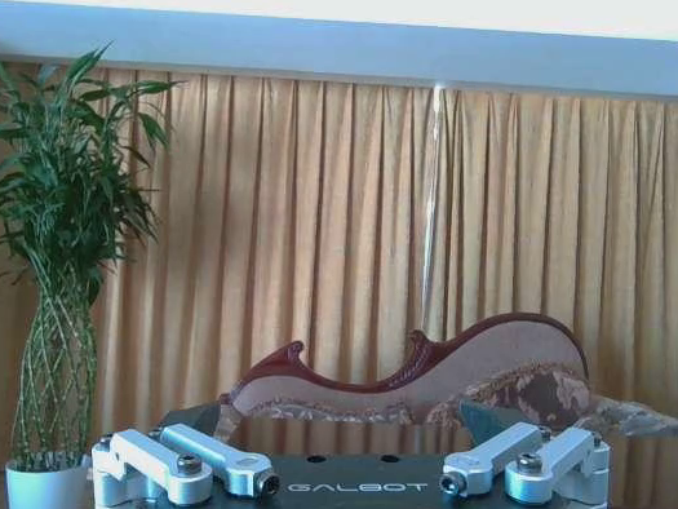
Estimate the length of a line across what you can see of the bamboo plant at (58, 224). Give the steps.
Actual size: about 196.6 cm
Opposite edges: (56, 469), (60, 70)
Size in pixels = sqrt((60 - 56)^2 + (469 - 70)^2) = 399 px
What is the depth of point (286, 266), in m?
2.898
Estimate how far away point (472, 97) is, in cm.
296.9
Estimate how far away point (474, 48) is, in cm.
230.3
